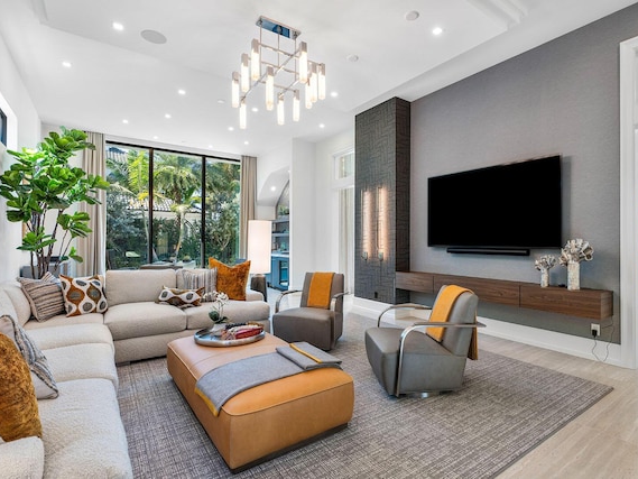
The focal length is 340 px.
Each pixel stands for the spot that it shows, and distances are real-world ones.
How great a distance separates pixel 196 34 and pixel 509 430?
14.0 feet

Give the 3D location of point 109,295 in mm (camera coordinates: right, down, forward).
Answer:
(-2311, 618, 3807)

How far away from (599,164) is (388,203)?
257 cm

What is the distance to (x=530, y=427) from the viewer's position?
6.99 feet

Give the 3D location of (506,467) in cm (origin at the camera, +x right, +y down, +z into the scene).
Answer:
(99, 120, 177)

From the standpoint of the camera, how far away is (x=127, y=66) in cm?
431

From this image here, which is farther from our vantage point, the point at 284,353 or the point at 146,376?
the point at 146,376

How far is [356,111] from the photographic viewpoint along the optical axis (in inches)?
225

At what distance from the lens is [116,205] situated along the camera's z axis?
7.26m

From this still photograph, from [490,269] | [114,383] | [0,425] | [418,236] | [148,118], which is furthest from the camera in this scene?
[148,118]

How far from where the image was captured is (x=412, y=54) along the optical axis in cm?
379

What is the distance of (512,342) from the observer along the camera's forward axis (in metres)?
3.91

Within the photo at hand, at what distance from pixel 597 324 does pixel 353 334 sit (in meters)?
2.54

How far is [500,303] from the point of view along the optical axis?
12.4 feet

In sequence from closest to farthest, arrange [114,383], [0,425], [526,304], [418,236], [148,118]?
1. [0,425]
2. [114,383]
3. [526,304]
4. [418,236]
5. [148,118]

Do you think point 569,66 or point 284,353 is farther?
point 569,66

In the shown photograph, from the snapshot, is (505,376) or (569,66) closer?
(505,376)

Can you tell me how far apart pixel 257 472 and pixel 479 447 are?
4.11 ft

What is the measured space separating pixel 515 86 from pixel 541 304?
2.56m

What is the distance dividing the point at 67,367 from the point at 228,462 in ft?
3.81

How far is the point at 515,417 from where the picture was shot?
2253 millimetres

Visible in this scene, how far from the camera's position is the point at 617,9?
10.5 ft

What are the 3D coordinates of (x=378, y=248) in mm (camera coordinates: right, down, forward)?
(951, 141, 5405)
